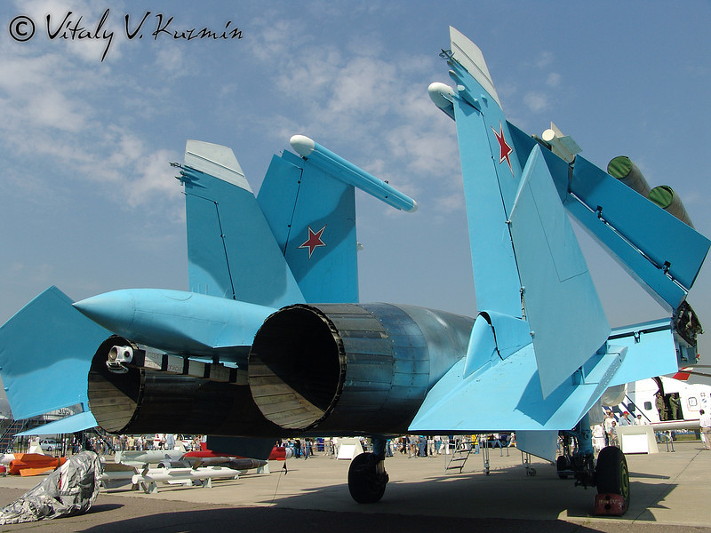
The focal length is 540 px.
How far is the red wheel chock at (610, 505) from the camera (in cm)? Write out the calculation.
Endpoints: (593, 505), (627, 505)
Physical size ≈ 35.0 cm
Size in pixels = 627 - 593 = 34 px
Depth = focal length × physical size / size in pixels = 540 × 35.0 / 34 = 555.9 cm
